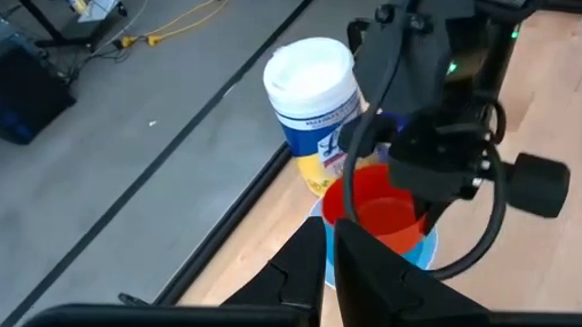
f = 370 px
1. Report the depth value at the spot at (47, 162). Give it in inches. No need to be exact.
83 in from the camera.
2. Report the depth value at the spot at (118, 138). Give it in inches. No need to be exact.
81 in from the camera.
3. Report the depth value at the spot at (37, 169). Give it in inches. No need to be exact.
82 in from the camera.
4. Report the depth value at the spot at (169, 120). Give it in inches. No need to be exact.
80 in from the camera.
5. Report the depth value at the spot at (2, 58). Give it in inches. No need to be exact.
80 in from the camera.
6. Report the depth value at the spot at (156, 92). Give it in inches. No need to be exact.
88 in from the camera.
